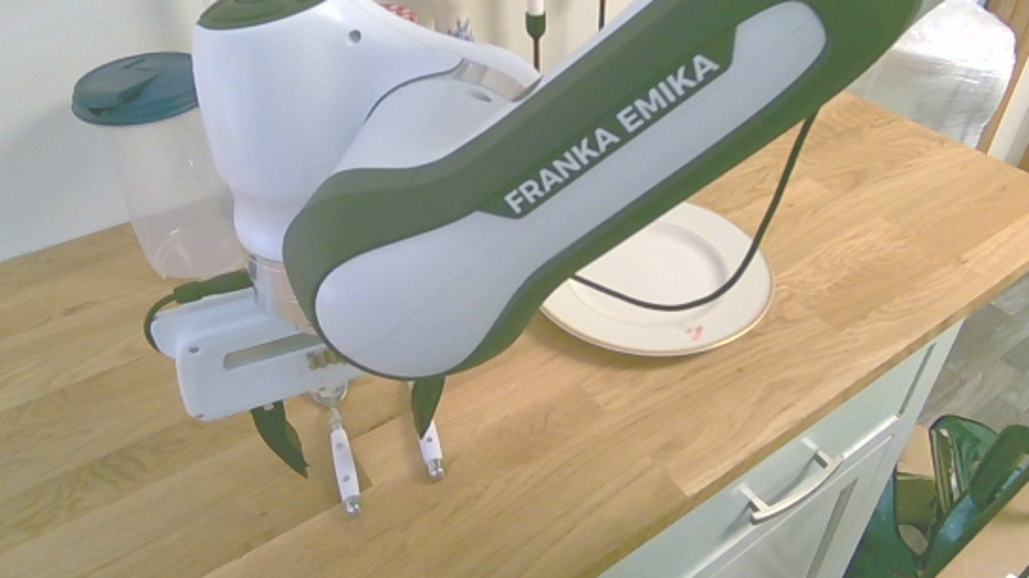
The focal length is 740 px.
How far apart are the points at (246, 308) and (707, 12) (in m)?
0.318
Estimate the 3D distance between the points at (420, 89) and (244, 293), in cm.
17.9
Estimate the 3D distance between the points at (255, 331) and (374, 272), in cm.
19.7
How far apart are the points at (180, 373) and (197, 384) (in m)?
0.014
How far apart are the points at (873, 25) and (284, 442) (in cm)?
44.1
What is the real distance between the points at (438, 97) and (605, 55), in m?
0.113
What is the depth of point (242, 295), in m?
0.431
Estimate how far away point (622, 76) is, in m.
0.230
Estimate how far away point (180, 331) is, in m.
0.417
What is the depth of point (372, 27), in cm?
33.6
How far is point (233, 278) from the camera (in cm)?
42.3
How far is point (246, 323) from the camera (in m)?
0.426
